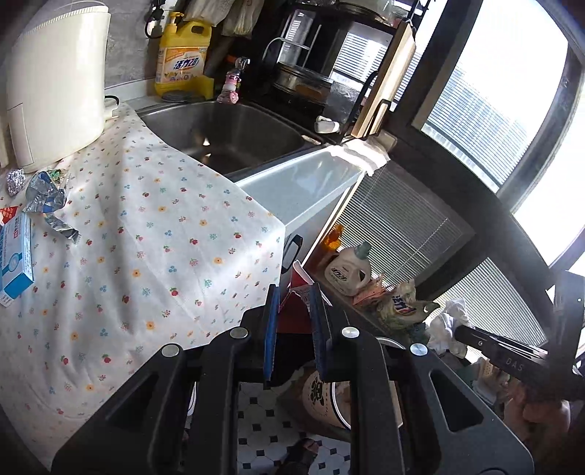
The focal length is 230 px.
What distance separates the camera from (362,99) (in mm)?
381

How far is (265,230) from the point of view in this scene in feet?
0.777

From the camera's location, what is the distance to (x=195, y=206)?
0.219 m

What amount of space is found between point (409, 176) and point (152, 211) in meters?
0.667

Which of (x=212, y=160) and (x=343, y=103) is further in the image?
(x=212, y=160)

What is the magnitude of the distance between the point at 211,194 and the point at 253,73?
18.33 inches

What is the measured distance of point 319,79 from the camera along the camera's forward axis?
0.433 metres

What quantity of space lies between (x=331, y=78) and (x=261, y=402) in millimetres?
1281

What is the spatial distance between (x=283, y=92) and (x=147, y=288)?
0.518 metres

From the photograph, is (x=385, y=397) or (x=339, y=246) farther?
(x=339, y=246)

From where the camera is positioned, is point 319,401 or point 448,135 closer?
point 319,401

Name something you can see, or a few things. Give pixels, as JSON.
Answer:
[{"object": "thin red wrapper", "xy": [298, 292]}]

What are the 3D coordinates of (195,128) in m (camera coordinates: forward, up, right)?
(0.495, 0.271, -0.244)

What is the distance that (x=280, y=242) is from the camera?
0.255 metres

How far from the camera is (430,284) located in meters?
0.728

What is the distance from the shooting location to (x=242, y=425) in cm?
67.8

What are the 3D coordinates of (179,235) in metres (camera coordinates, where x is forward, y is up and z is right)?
(0.194, -0.001, -0.105)

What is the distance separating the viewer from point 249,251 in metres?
0.215
